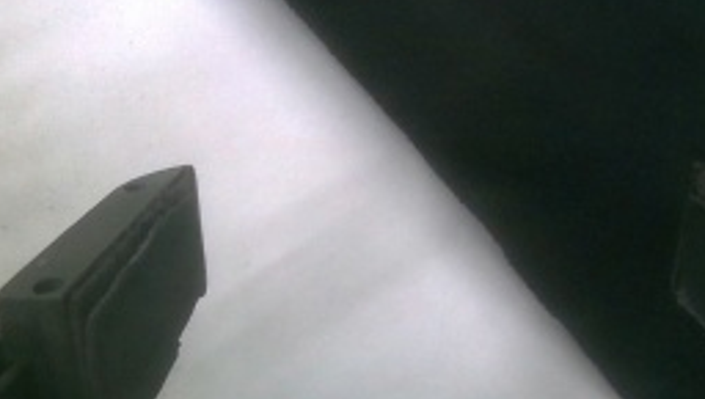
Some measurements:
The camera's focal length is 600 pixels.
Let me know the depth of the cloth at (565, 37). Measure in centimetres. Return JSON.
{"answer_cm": 16.1}
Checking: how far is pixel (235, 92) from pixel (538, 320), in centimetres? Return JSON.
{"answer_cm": 9.6}
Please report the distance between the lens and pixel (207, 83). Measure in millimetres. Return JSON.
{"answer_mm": 158}
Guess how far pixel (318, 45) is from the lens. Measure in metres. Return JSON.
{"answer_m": 0.162}
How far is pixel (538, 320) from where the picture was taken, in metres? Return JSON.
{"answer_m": 0.146}
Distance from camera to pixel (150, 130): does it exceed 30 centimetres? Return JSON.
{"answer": false}
